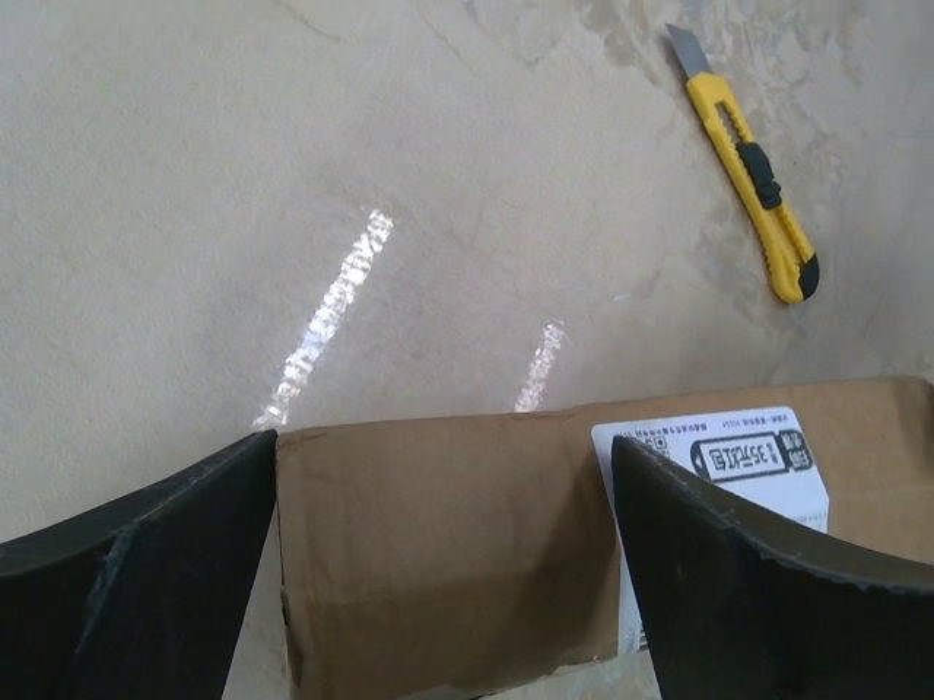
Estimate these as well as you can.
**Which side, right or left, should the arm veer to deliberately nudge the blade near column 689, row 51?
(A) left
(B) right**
(B) right

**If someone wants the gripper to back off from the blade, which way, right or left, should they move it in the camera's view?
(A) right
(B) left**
(B) left

